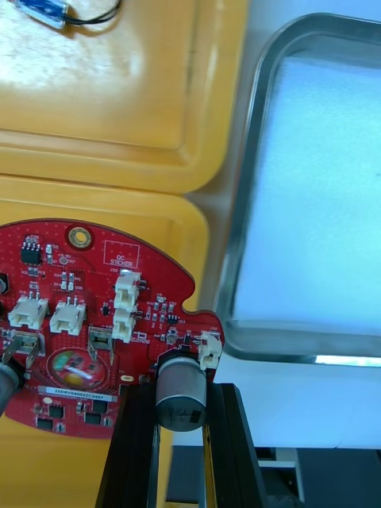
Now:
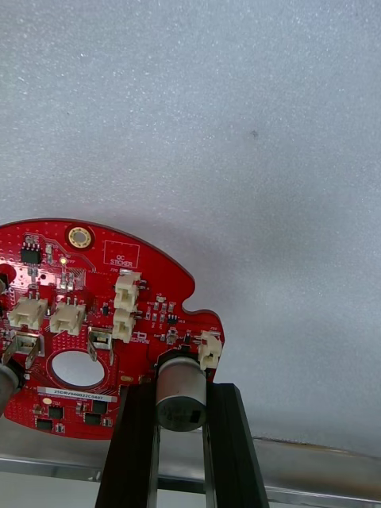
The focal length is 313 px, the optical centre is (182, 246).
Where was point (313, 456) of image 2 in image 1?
out of view
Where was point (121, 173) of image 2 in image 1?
[322, 201]
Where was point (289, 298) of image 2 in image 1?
out of view
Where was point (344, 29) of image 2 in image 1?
out of view
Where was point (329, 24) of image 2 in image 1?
out of view
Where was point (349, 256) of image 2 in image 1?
out of view
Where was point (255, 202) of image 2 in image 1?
out of view
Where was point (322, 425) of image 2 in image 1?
out of view
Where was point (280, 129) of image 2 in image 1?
out of view
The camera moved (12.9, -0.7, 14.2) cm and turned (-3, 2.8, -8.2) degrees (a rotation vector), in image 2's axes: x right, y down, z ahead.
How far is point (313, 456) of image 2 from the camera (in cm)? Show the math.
Match in image 1: out of view, so can't triangulate
Depth by eye ≈ 17.6 cm
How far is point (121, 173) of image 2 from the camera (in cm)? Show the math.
Match in image 1: (322, 201)
Lens distortion: small
Without the rotation = (322, 201) rotated by (3, -2.8, 8.2) degrees = (311, 204)
Disparity in x = 311 - 121 = 190 px
Pixels from centre = 311 - 182 = 129 px
Depth = (focal length · move right - pixels from centre · move ahead) / disparity = (313 · 12.9 - 129 · 14.2) / 190 = (4037.7 - 1831.8) / 190 = 2205.9 / 190 = 11.6 cm
